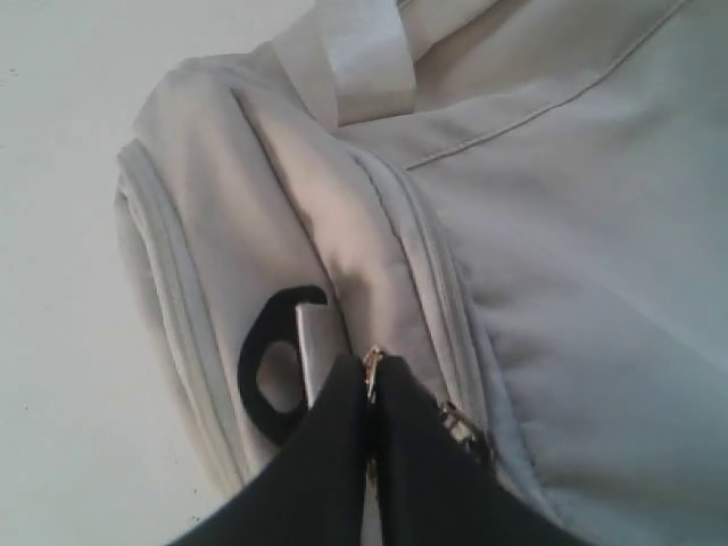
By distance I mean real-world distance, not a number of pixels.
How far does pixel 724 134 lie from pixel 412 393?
7.74 inches

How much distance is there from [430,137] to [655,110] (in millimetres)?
93

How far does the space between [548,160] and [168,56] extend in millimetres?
300

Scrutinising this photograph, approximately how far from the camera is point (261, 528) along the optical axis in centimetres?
6.2

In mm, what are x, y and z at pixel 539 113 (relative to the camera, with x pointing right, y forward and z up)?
(79, 250, 60)

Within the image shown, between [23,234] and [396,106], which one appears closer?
[396,106]

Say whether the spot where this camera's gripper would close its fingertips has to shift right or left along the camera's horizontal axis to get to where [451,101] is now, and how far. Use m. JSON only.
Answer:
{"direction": "right", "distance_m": 0.041}

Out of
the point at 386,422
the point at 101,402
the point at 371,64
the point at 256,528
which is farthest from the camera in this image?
the point at 101,402

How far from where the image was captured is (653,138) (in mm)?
233

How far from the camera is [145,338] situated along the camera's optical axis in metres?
0.377

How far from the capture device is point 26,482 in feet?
1.255

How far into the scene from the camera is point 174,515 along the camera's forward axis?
1.140 feet

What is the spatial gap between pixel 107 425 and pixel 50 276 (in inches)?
4.69

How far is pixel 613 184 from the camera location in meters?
0.236

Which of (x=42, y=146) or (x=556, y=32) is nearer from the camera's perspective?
(x=556, y=32)

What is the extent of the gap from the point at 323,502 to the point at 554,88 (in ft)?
0.751

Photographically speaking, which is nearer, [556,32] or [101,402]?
[556,32]

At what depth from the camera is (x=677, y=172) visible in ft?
0.753

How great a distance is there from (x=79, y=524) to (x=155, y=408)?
8.9 cm

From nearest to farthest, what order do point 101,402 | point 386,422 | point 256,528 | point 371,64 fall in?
point 256,528 → point 386,422 → point 371,64 → point 101,402

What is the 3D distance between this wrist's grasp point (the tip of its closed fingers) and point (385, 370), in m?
0.016

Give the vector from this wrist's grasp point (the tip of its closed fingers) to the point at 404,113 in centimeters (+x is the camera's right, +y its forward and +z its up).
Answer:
(1.7, 13.0, 9.2)

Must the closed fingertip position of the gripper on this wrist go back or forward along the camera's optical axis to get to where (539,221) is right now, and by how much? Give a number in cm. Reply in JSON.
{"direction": "forward", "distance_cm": 12.0}

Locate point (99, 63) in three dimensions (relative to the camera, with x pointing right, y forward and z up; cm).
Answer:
(-20.2, 43.5, 14.2)

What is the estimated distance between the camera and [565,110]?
0.808 feet

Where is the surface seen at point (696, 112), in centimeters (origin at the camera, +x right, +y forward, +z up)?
(13.4, 22.7, 5.4)

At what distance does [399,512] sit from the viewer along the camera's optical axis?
0.066 meters
